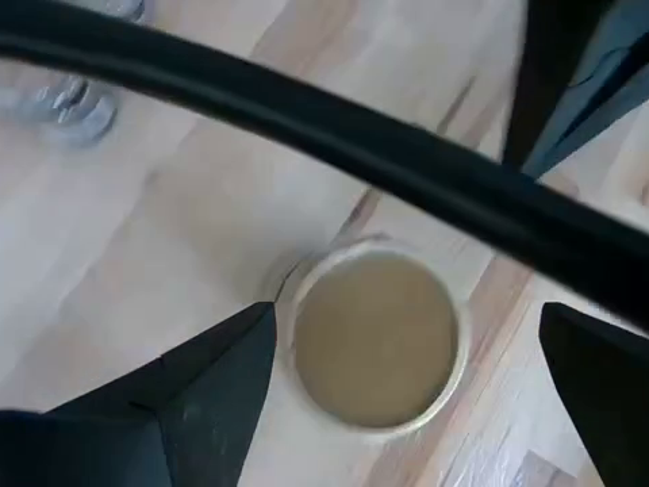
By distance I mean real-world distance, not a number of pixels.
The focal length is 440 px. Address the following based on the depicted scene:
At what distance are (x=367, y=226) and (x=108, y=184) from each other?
130mm

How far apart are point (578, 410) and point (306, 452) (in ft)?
0.586

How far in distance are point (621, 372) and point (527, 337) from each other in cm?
20.8

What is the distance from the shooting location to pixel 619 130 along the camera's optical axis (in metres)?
0.279

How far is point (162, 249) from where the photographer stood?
0.730ft

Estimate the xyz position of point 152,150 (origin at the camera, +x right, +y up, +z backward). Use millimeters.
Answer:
(-83, 45, -223)

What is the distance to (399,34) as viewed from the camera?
249 mm

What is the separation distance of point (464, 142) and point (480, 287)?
0.088 metres

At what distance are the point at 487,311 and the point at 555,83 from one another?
6.22 inches

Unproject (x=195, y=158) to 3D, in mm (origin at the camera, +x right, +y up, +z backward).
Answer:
(-64, 42, -226)

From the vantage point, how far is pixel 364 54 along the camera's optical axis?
245 millimetres

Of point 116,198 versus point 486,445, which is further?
point 486,445

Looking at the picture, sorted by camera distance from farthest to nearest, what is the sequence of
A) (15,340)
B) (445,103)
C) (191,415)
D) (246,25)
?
(445,103) > (246,25) > (15,340) > (191,415)

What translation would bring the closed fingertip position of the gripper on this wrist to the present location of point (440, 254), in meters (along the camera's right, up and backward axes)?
(0.046, 0.013, -0.143)

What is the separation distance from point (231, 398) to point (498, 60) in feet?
0.856

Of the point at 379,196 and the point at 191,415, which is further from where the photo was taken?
the point at 379,196

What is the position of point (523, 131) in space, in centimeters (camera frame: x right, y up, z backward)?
(6.8, 3.8, -14.3)

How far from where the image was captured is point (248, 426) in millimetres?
91

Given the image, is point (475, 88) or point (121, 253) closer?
point (121, 253)

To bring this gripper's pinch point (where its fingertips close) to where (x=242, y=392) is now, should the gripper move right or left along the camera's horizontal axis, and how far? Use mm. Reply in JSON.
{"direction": "left", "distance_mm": 37}

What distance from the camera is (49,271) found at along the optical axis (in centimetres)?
21.3

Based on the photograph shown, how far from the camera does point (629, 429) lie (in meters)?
0.069

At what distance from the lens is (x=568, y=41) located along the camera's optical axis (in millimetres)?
125

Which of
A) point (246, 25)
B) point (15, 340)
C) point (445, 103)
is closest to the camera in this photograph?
point (15, 340)

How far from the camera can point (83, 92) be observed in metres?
0.180

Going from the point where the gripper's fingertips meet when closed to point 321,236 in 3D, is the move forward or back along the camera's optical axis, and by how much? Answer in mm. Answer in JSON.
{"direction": "forward", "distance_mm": 130}

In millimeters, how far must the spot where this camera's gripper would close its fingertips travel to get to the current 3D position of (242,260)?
138
